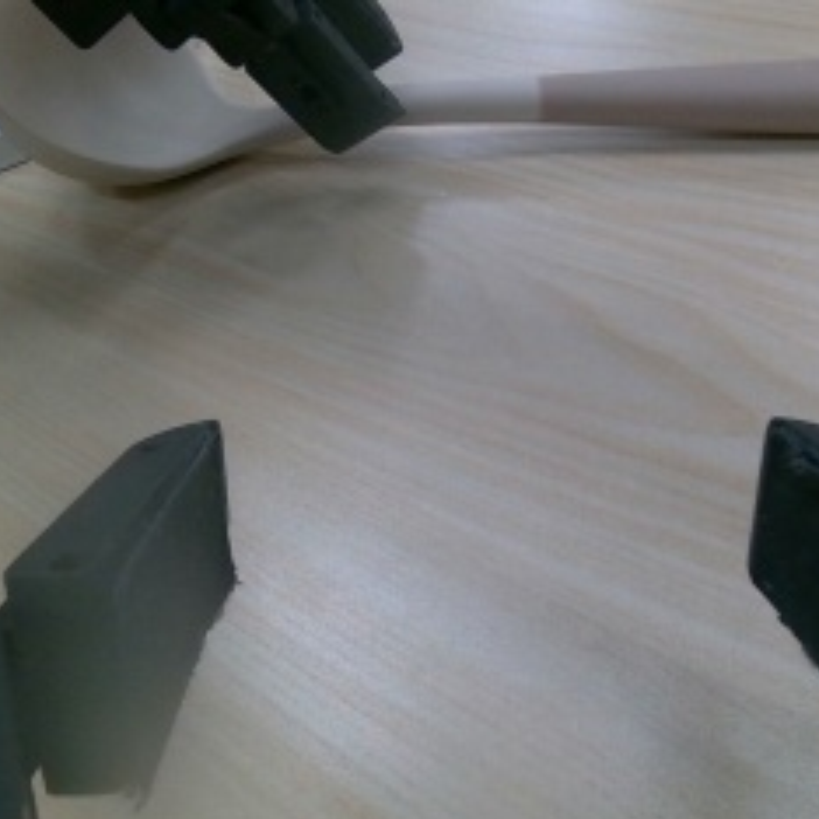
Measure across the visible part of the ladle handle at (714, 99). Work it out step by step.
Physical size ≈ 1.7 cm
Edges: (714, 68), (714, 131)
Size in pixels = 131 - 68 = 63 px
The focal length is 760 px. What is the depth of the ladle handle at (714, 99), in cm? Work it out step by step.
Depth = focal length · physical size / size in pixels = 760 · 1.7 / 63 = 20.5 cm
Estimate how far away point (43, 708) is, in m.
0.068
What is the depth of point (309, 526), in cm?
16.1
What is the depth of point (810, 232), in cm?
19.1
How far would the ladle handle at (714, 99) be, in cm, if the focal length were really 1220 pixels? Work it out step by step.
Depth = focal length · physical size / size in pixels = 1220 · 1.7 / 63 = 32.9 cm
